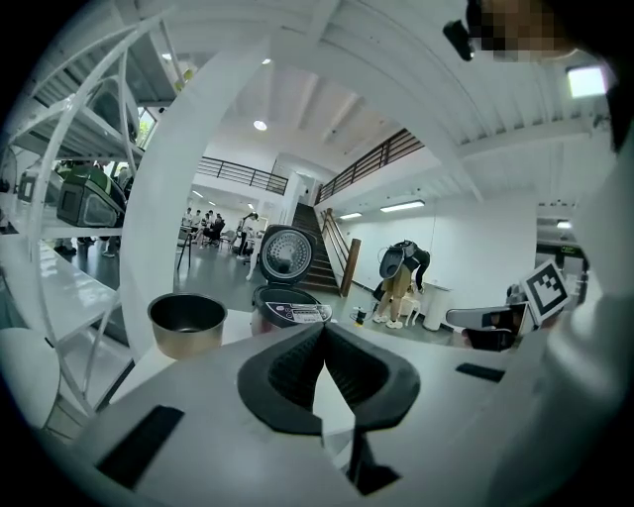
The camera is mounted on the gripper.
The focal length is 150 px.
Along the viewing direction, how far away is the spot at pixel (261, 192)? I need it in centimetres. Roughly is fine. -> approx. 549 cm
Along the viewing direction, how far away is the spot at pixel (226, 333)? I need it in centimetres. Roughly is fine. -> approx. 49 cm
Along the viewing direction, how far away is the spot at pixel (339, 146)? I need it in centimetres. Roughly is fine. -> approx. 560 cm
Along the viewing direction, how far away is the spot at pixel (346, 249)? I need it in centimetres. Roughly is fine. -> approx. 339 cm
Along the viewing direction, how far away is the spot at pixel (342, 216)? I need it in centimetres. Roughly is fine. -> approx. 521 cm
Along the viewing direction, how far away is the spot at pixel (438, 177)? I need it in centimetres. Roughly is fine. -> approx. 192 cm
